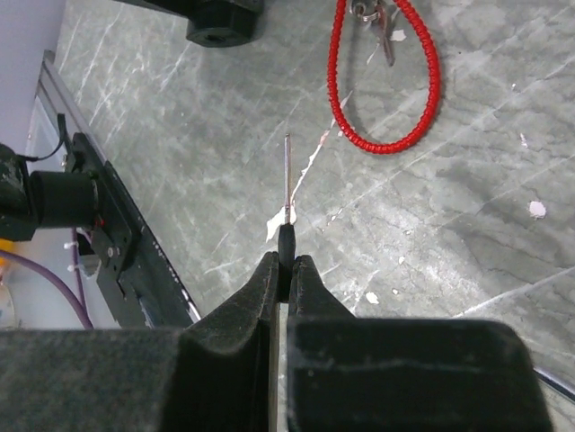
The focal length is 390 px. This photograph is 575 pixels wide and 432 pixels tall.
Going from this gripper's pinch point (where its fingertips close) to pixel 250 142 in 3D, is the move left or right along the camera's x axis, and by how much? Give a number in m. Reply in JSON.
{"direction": "left", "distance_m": 0.029}

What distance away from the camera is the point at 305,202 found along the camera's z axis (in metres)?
0.250

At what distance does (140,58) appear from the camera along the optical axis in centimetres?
40.0

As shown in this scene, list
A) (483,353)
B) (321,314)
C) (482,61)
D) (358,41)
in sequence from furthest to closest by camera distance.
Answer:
1. (358,41)
2. (482,61)
3. (321,314)
4. (483,353)

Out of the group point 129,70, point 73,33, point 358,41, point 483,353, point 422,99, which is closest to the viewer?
point 483,353

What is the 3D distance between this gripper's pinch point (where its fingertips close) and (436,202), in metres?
0.087

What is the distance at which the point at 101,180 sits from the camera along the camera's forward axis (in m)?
0.445

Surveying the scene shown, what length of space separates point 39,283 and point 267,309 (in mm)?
681

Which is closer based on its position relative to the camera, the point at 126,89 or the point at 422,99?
the point at 422,99

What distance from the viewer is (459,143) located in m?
0.182

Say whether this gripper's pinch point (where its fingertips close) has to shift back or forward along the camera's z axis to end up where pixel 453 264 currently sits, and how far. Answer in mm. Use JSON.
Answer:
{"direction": "forward", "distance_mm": 36}

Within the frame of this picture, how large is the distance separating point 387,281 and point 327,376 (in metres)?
0.188

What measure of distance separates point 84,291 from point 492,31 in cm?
51.5

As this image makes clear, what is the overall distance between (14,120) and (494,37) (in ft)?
2.327

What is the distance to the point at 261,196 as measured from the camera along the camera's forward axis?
279mm

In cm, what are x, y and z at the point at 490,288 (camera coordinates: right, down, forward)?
(9.3, 3.3, 17.3)

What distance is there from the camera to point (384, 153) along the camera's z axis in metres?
0.205

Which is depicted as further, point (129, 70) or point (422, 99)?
point (129, 70)

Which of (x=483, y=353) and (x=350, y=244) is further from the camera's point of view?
(x=350, y=244)

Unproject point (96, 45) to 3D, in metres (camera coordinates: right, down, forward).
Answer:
(-0.229, -0.205, 0.477)

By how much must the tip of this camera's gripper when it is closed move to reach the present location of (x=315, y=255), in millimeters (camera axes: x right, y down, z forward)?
(16, 7, 95)

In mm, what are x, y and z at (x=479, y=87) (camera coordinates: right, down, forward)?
(89, -59, 175)

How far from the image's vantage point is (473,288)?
0.179 metres

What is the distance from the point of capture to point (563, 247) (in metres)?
0.153

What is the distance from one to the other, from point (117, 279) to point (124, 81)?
0.213 metres

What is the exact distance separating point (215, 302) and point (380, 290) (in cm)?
15.5

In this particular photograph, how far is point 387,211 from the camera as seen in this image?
8.24 inches
